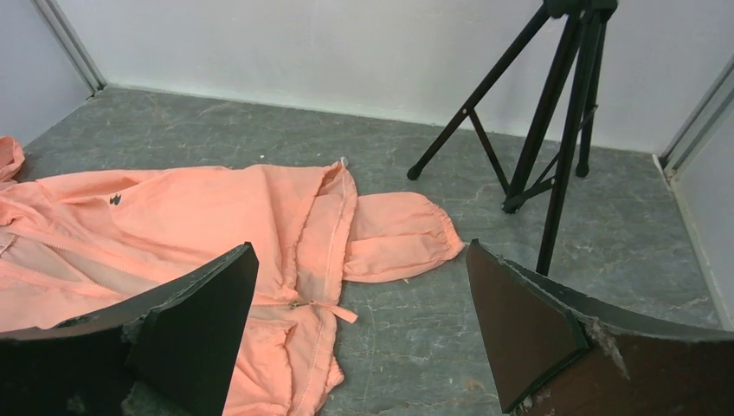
(1) How far off is the hem from the hand's fingertips?
Solution: 13.7 in
